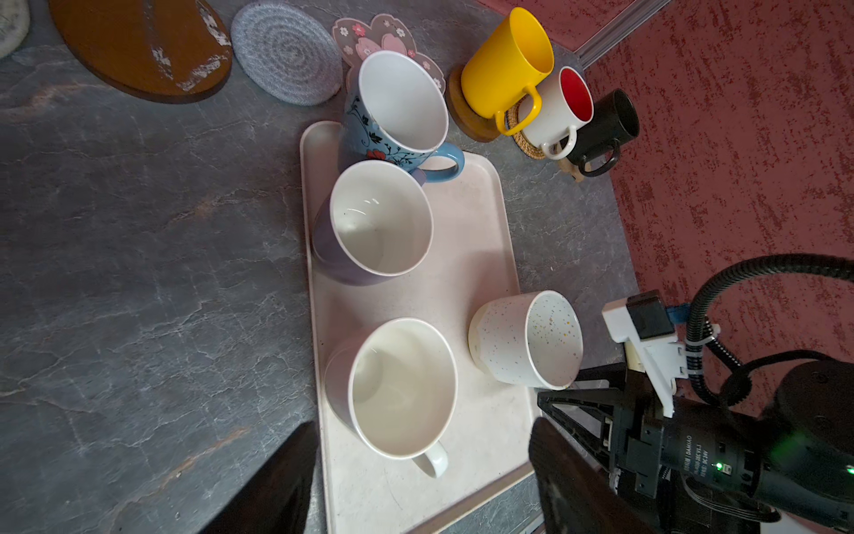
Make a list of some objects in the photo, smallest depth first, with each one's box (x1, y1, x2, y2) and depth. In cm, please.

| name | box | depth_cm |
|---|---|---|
| round wooden coaster | [49, 0, 232, 103] | 24.4 |
| white mug | [324, 317, 458, 477] | 27.8 |
| blue floral mug | [338, 51, 465, 185] | 28.1 |
| gray woven coaster | [231, 1, 342, 105] | 30.3 |
| purple mug | [311, 161, 433, 286] | 31.1 |
| yellow mug | [461, 7, 554, 136] | 34.4 |
| white mug | [468, 291, 583, 390] | 35.4 |
| pink flower coaster | [331, 14, 445, 93] | 35.8 |
| white tray | [300, 121, 539, 534] | 38.1 |
| white mug | [518, 66, 594, 160] | 42.3 |
| round wooden coaster | [445, 65, 500, 142] | 43.3 |
| black mug | [567, 89, 640, 177] | 47.3 |
| wicker coaster | [506, 100, 546, 160] | 50.3 |

